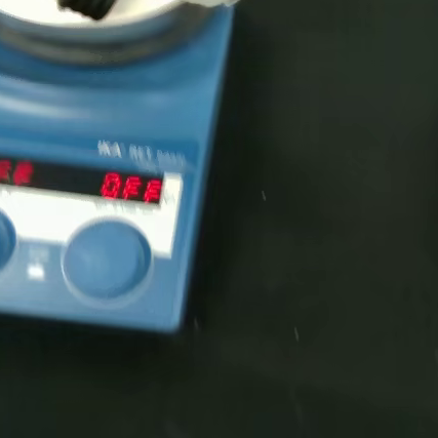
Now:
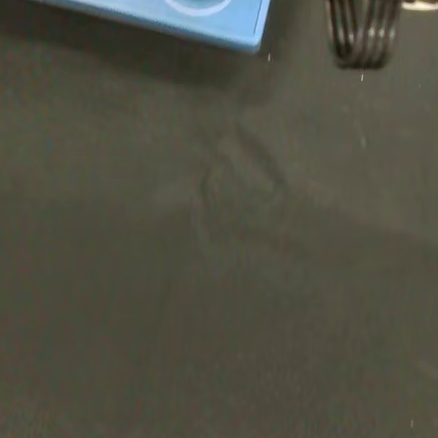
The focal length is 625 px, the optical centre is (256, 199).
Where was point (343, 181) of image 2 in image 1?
out of view
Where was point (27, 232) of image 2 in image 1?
out of view
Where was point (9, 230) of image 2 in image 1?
out of view
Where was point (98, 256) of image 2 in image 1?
out of view
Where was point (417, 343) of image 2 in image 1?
out of view
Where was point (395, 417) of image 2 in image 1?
out of view
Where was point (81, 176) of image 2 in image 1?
out of view
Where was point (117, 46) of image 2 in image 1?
[35, 335]
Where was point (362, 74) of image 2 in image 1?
[298, 328]
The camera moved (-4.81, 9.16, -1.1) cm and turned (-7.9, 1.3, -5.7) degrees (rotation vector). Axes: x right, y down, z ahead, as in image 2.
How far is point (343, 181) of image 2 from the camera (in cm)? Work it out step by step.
In image 1: out of view, so can't triangulate
Depth by eye ~ 31.7 cm
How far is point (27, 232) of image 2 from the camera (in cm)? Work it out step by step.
In image 1: out of view, so can't triangulate
Depth by eye ~ 28.3 cm
